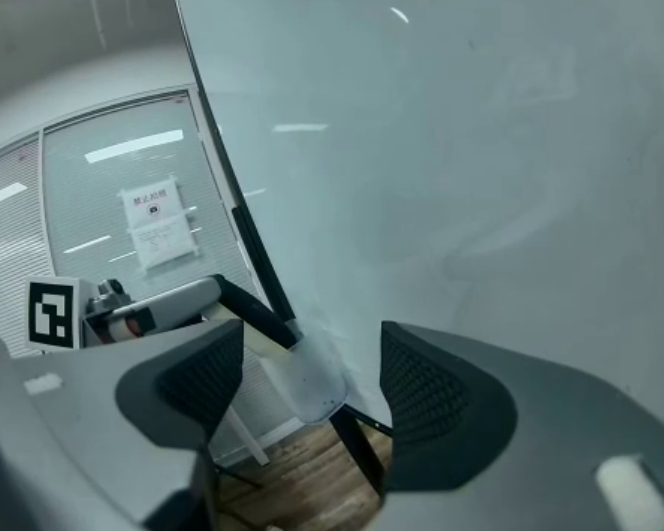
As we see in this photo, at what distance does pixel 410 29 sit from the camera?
6.3 centimetres

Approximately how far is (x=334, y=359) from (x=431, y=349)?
18.7 cm

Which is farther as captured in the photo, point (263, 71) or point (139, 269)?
point (139, 269)

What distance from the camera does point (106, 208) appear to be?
2.867ft

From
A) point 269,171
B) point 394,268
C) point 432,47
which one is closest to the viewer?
point 432,47

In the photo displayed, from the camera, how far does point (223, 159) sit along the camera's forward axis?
27.5 cm

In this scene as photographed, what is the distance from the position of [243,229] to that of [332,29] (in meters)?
0.261

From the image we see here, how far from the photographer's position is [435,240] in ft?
0.358

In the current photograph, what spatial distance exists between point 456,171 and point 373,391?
0.216m

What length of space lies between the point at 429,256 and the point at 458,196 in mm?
36

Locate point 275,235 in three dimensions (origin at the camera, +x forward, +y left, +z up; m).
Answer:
(0.244, 0.062, 0.032)

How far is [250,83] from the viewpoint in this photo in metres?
0.160

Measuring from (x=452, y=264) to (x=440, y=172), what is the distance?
45 millimetres

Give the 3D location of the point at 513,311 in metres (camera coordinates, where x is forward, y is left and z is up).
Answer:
(0.093, -0.084, -0.025)

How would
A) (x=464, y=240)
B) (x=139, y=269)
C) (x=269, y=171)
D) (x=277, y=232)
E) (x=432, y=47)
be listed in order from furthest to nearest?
(x=139, y=269) → (x=277, y=232) → (x=269, y=171) → (x=464, y=240) → (x=432, y=47)

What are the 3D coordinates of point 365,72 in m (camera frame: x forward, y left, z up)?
(0.089, -0.020, 0.096)

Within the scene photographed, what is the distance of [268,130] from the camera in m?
0.173

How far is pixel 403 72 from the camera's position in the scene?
7.8cm

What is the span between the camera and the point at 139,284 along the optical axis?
3.182 ft

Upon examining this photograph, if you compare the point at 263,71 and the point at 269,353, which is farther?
the point at 269,353

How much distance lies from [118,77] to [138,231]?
3.983 ft

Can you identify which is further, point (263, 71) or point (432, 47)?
point (263, 71)

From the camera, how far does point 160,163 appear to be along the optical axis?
1031 millimetres
